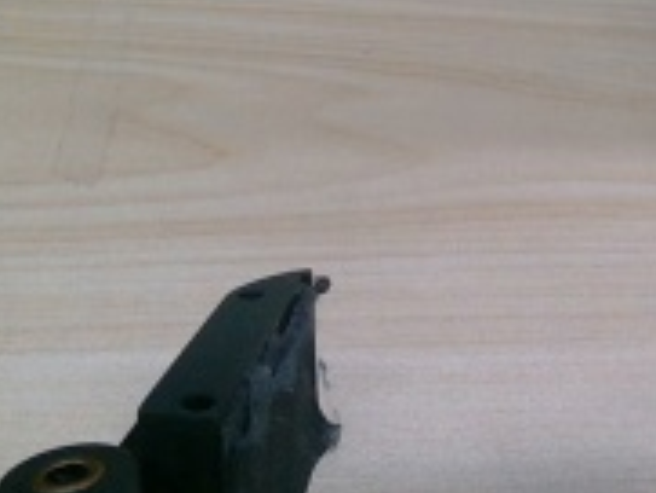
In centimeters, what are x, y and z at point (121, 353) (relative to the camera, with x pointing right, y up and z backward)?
(-3.3, -1.8, -13.6)

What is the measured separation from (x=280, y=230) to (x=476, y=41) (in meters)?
0.080

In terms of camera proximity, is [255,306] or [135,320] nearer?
[255,306]

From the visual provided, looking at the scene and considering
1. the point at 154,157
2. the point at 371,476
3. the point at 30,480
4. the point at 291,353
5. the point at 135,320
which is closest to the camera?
the point at 30,480

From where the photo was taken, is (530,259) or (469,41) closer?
(530,259)

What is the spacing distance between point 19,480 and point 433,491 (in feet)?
0.221

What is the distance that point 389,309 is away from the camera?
0.142 m

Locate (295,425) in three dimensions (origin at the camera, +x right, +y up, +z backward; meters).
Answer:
(-0.003, -0.020, -0.090)

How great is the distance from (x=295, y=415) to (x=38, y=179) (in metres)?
0.095

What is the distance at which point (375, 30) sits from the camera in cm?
20.0

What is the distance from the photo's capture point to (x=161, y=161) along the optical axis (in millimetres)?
167

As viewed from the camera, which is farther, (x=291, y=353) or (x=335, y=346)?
(x=335, y=346)

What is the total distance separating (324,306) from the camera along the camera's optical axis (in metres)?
0.142

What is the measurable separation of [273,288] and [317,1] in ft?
0.432

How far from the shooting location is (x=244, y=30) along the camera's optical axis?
198mm

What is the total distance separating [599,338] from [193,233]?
78 mm

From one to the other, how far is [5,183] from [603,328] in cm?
11.7

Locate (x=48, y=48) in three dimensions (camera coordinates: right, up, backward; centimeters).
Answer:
(-6.1, 4.4, -19.1)

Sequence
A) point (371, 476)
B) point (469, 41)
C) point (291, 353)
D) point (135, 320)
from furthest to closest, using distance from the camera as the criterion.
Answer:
point (469, 41) > point (135, 320) > point (371, 476) > point (291, 353)

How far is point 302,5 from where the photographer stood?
0.679 feet

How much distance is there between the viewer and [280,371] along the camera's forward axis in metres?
0.085

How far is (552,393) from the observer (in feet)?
0.424

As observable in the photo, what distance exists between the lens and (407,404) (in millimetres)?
128
